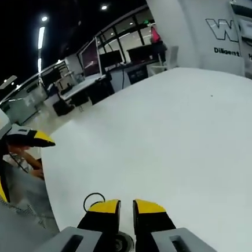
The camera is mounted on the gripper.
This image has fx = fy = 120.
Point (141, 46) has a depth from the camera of 260 cm.
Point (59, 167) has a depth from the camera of 29 cm.
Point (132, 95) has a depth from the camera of 56 cm.
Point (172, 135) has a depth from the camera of 27 cm.
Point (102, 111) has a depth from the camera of 51 cm.
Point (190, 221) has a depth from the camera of 11 cm.
